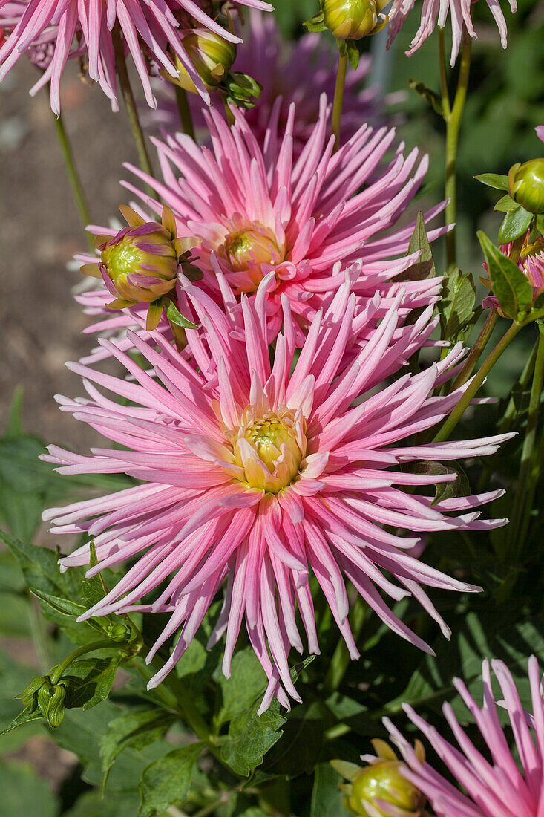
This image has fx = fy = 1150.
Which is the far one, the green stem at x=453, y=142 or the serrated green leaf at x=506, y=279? the green stem
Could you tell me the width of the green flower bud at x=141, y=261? 2.9 cm
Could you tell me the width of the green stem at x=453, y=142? 0.4 cm
